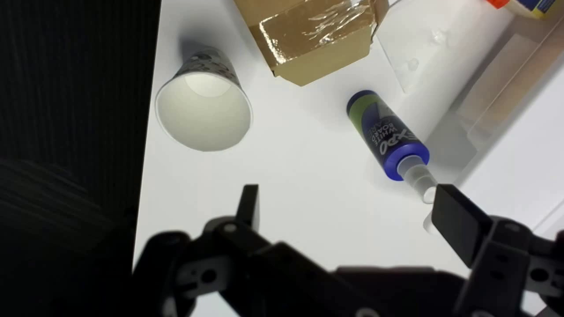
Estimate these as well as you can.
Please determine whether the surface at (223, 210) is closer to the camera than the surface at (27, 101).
yes
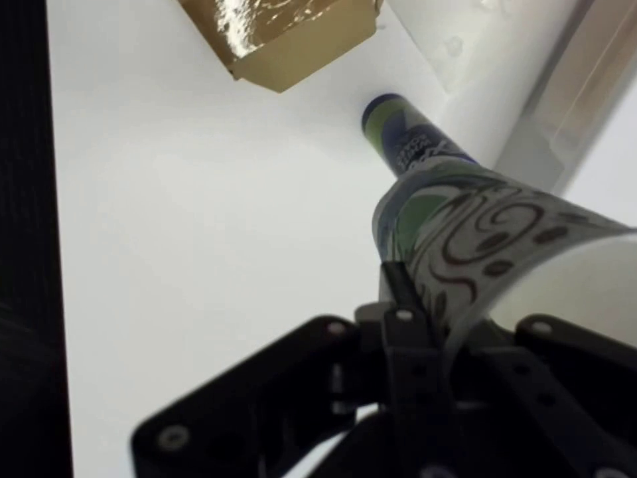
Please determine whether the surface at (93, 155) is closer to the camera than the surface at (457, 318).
no
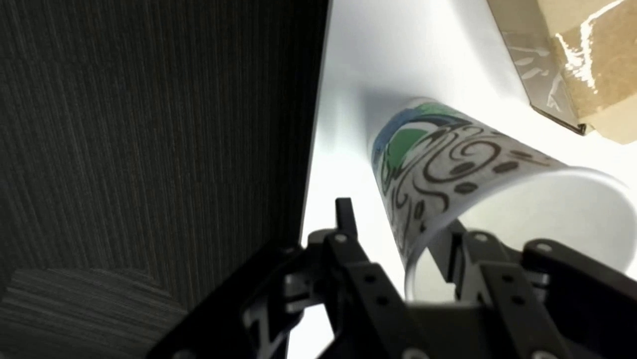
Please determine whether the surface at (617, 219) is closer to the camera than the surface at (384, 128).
yes
